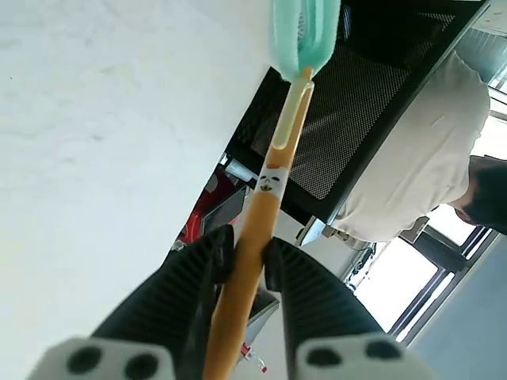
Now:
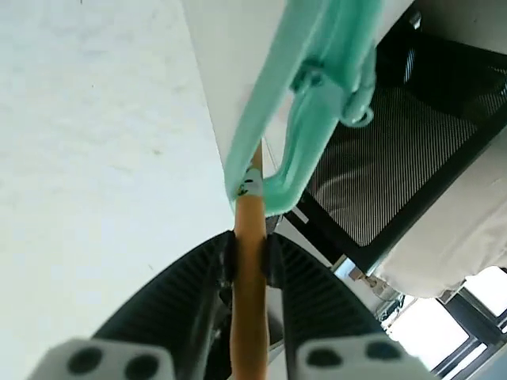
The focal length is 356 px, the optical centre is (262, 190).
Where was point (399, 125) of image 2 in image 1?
[340, 77]
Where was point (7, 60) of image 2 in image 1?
out of view
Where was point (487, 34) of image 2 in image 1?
out of view
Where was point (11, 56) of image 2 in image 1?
out of view
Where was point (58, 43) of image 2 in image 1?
out of view
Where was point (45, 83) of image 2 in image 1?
out of view
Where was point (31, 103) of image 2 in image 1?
out of view
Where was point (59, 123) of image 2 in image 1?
out of view
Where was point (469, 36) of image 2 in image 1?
out of view
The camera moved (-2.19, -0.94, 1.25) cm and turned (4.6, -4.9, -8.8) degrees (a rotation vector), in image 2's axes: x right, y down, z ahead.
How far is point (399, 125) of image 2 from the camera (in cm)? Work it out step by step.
Match in image 1: (340, 77)
Lens distortion: small
Without the rotation = (340, 77) rotated by (-4.6, 4.9, 8.8) degrees = (385, 121)
Shift in x = 385 − 399 = -14 px
Pixels from centre = 385 − 262 = 123 px
Depth = (focal length × move right − pixels from centre × move ahead) / shift = (356 × (-2.19) − 123 × 1.25) / (-14) = (-779.64 − 153.75) / (-14) = -933.39 / (-14) = 66.7 cm
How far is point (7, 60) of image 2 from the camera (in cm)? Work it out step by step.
Match in image 1: out of view, so can't triangulate
Estimated depth ≈ 22.9 cm
